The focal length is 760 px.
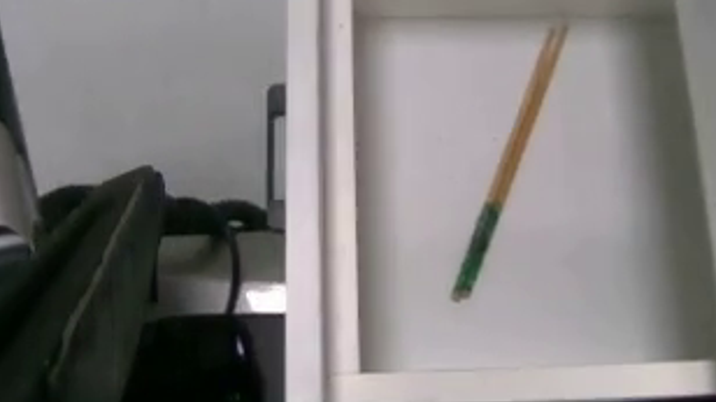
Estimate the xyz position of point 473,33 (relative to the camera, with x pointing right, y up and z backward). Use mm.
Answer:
(93, 135, -606)

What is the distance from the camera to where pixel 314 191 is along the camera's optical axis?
1.315 ft

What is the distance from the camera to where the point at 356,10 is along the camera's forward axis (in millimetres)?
597

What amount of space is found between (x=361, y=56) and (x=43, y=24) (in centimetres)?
71.8

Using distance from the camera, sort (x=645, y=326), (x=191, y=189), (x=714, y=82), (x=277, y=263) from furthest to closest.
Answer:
(x=191, y=189) > (x=277, y=263) > (x=645, y=326) > (x=714, y=82)

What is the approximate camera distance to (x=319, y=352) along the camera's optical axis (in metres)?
0.38

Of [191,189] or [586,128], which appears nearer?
[586,128]

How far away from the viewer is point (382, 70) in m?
0.61

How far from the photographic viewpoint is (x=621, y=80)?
0.60 meters

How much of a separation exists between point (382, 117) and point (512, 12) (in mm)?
129

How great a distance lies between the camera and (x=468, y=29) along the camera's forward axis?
605 millimetres

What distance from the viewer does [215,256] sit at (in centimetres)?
75.5

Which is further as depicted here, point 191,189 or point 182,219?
point 191,189

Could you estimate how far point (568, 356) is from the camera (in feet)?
1.77

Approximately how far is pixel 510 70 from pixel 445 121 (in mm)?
70

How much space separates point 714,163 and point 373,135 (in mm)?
282

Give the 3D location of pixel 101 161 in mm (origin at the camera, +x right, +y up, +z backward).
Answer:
(-352, 55, -1067)

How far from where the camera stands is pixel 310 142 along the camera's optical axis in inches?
16.13

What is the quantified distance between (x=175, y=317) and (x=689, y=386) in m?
0.49

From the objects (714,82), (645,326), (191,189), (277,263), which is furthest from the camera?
(191,189)

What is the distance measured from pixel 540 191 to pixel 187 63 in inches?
26.44

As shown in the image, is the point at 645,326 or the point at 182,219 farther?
the point at 182,219

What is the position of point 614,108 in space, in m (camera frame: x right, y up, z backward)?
(0.206, 0.075, -0.598)
